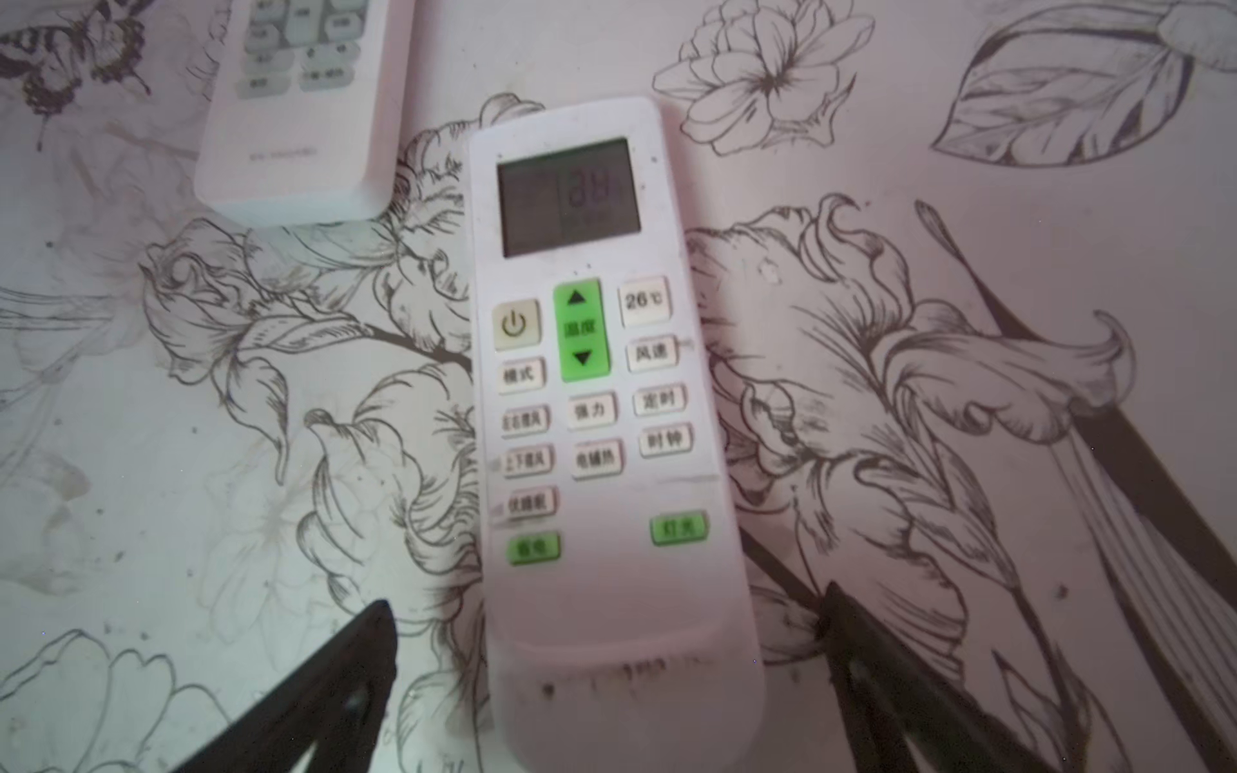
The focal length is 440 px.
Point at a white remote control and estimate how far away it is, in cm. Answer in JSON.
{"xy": [620, 626], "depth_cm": 8.9}
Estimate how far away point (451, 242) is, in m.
0.13
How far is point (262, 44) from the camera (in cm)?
13.4
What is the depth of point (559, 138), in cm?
11.7
